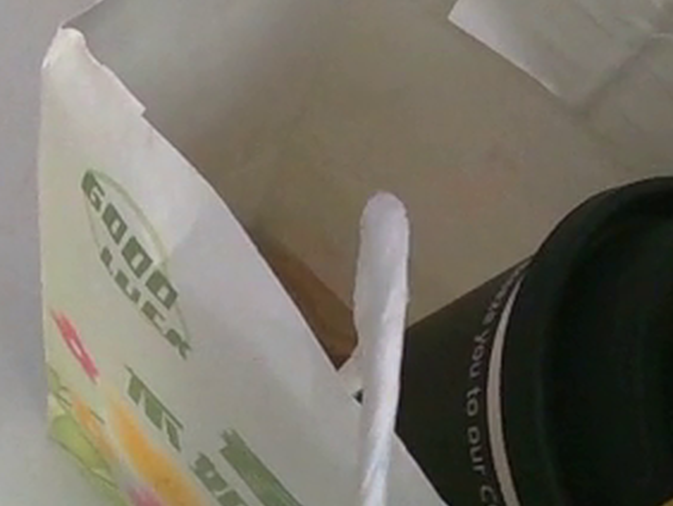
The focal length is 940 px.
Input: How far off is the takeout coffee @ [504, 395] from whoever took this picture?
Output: 15.2 centimeters
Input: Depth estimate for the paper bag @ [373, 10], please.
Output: 25.2 centimeters
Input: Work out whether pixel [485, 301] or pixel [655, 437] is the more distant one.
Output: pixel [485, 301]
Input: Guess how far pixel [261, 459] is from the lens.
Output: 17.7 centimeters
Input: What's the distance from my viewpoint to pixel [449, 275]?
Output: 32.8 centimeters
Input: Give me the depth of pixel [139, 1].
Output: 17.2 centimeters
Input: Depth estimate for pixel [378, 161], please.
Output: 30.5 centimeters
